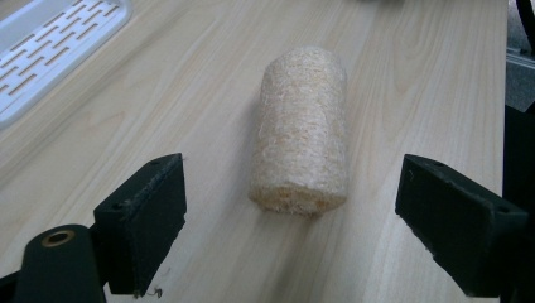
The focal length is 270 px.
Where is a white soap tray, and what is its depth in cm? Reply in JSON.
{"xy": [52, 33], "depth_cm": 22.0}
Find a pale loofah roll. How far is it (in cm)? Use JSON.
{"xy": [299, 163], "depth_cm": 11.4}
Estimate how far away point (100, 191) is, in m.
0.156
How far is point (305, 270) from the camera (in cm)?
13.7
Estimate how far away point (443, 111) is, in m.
0.186
